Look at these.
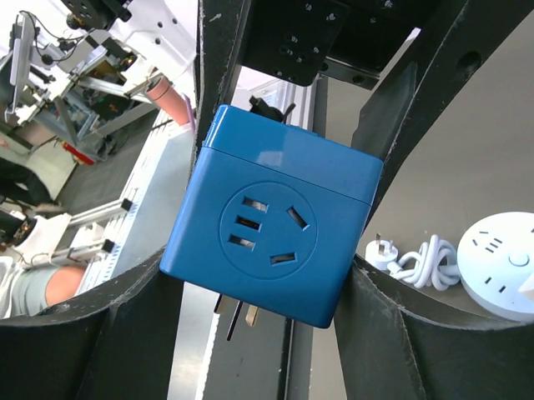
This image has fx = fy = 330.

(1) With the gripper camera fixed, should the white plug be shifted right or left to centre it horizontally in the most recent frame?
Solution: left
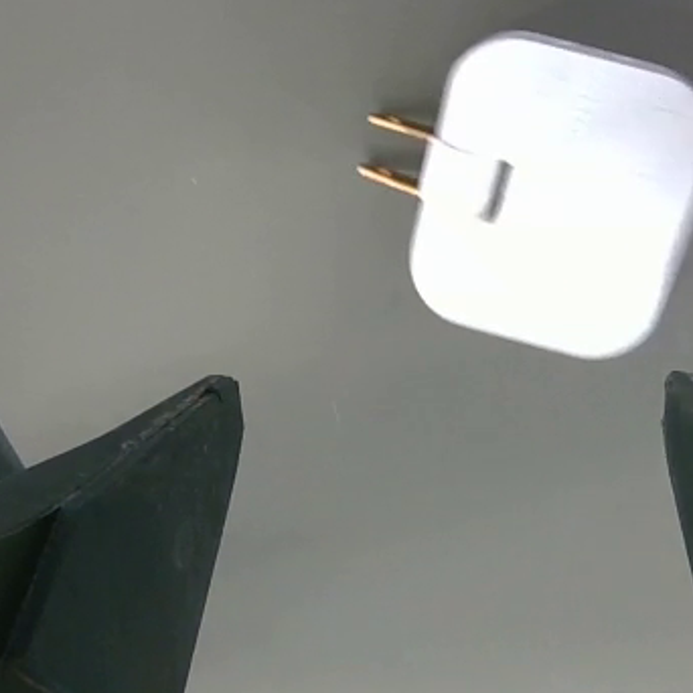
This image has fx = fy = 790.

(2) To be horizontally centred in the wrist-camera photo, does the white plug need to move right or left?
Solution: left
